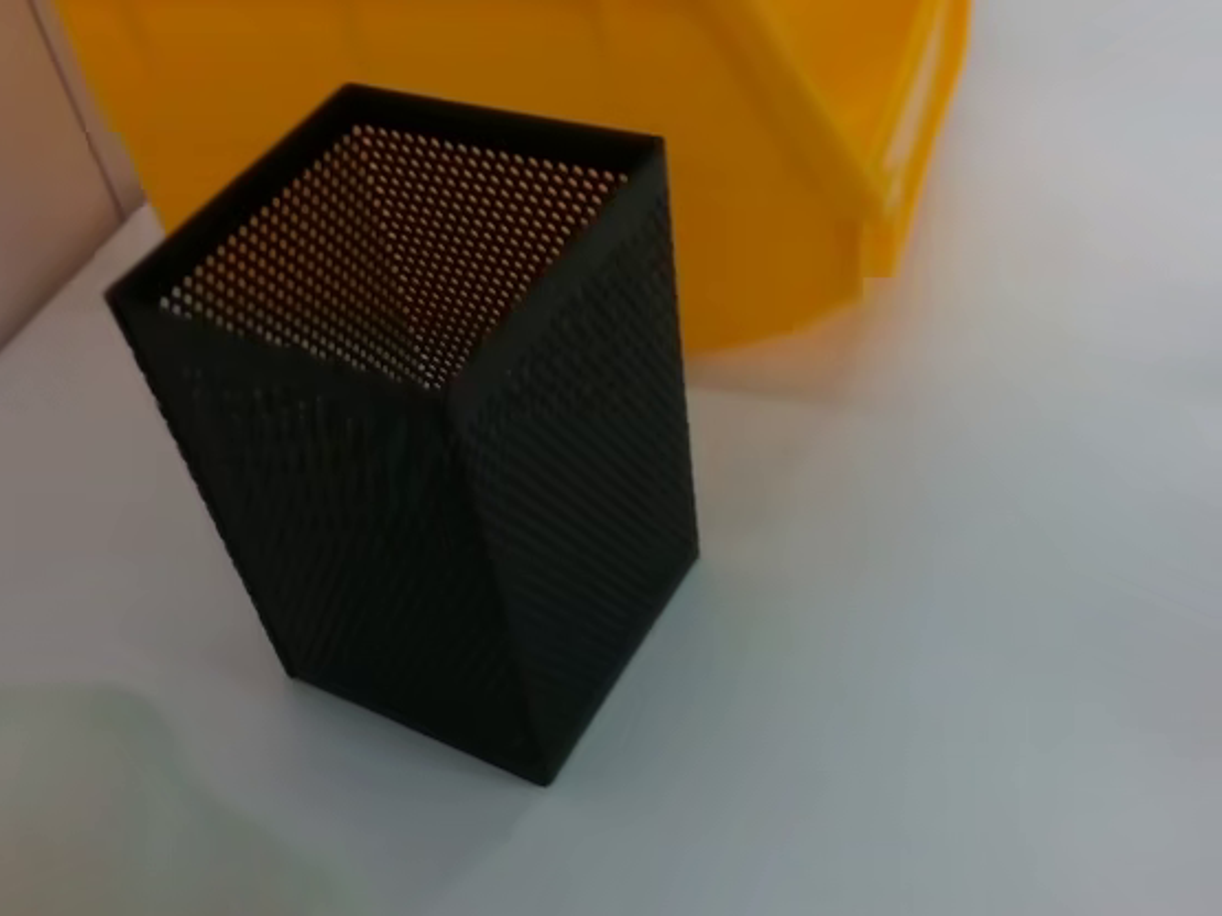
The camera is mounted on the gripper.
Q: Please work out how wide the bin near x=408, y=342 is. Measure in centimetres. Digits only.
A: 9.8
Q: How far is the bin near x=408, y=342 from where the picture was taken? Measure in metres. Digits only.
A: 0.298
